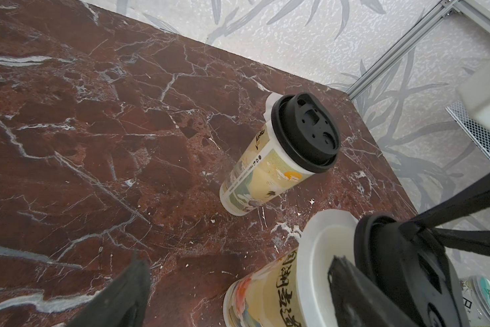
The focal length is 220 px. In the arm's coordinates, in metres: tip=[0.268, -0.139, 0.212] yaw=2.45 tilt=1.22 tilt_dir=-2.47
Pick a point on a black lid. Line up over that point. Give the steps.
Black lid: pixel (305, 128)
Going straight down, the gripper lands at: (144, 316)
Offset right in the image: about 0.084 m
Offset up in the image: about 0.132 m
Image right, in the arm's axes = (cos(yaw), sin(yaw)) = (cos(2.45), sin(2.45)) = (-0.770, 0.638)
Image up, in the arm's axes = (-sin(yaw), cos(yaw)) = (-0.638, -0.770)
Move = offset right * image right + offset up * image up = 0.084 * (-0.770, 0.638) + 0.132 * (-0.638, -0.770) = (-0.149, -0.048) m
Target = tip + move = (0.268, -0.139) + (-0.149, -0.048) = (0.119, -0.187) m
Length of the move = sqrt((-0.149)^2 + (-0.048)^2) = 0.157 m
Lined up already (within 0.02 m)? 0.157 >= 0.02, so no
